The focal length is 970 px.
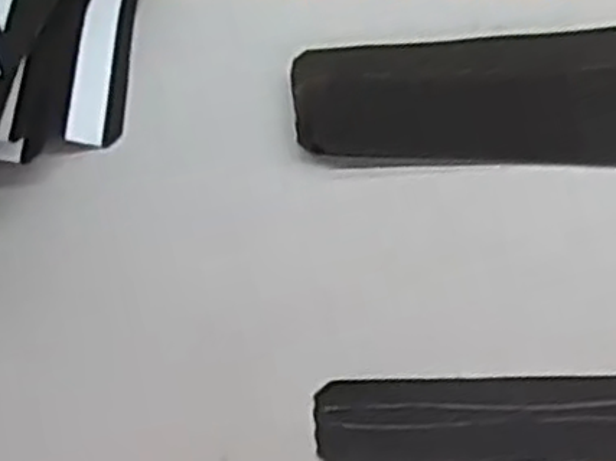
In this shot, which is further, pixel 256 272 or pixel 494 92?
pixel 494 92

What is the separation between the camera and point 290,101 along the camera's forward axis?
401mm

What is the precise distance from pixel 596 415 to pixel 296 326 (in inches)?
4.45

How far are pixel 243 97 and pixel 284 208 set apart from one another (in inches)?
2.09

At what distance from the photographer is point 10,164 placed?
37.4 cm

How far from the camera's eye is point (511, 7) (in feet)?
1.405

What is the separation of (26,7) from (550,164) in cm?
21.9

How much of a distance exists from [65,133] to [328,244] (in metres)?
0.116

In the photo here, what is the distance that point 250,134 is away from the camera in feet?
1.297

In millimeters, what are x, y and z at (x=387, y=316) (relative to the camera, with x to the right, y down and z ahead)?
(29, 32, 369)

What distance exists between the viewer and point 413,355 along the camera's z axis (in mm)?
365

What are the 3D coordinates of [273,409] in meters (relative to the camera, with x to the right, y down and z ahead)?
(-0.013, 0.064, 0.350)

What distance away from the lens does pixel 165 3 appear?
0.419 m

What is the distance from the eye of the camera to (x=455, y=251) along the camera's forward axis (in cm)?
38.3

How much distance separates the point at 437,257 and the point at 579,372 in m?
0.066

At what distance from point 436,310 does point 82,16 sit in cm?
18.9

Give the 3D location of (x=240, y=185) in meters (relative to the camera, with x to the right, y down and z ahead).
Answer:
(-0.028, -0.019, 0.387)

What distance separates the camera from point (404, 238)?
383 mm

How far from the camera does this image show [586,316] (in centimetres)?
37.7
